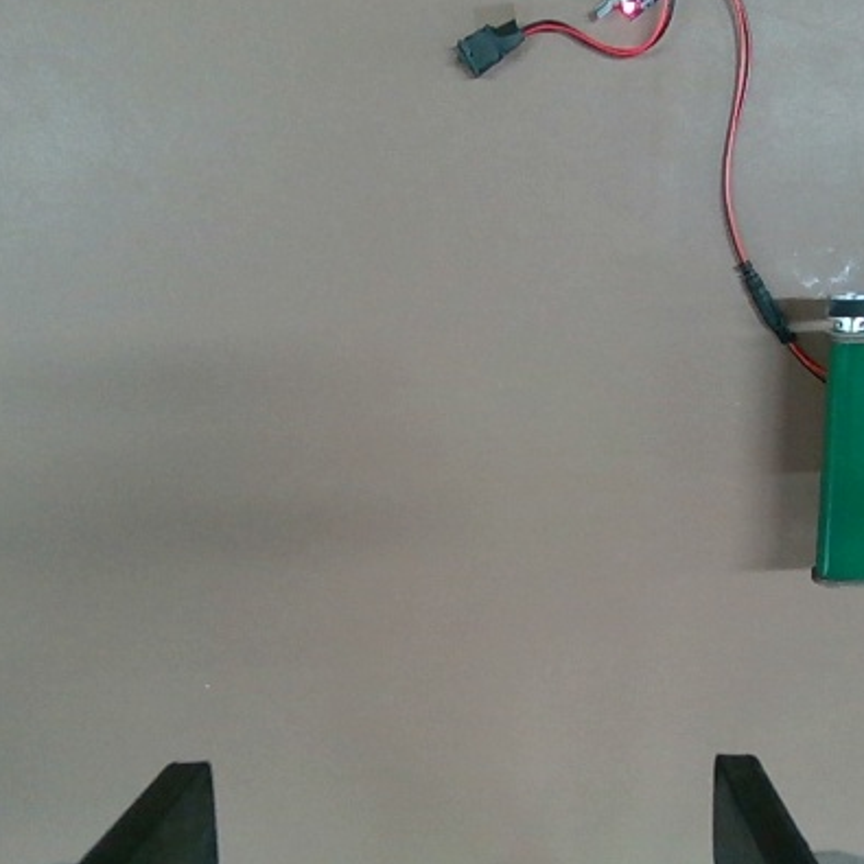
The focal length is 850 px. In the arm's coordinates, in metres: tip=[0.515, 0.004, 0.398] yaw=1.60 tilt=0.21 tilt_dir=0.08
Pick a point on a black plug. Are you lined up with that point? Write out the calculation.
Black plug: pixel (488, 44)
Going straight down, the gripper lands at: (498, 367)
Gap right in the picture ≈ 0.000 m
Gap up in the picture ≈ 0.191 m
Picture right, in the arm's axes = (cos(yaw), sin(yaw)) = (cos(1.60), sin(1.60)) = (-0.029, 1.000)
Picture up, in the arm's axes = (-sin(yaw), cos(yaw)) = (-1.000, -0.029)
Move = gap right * picture right + gap up * picture up = 0.000 * (-0.029, 1.000) + 0.191 * (-1.000, -0.029) = (-0.191, -0.006) m
Goal = tip + move = (0.515, 0.004) + (-0.191, -0.006) = (0.324, -0.002) m
Length of the move = sqrt((-0.191)^2 + (-0.006)^2) = 0.191 m
Lined up (within 0.02 m)? 0.191 >= 0.02, so no
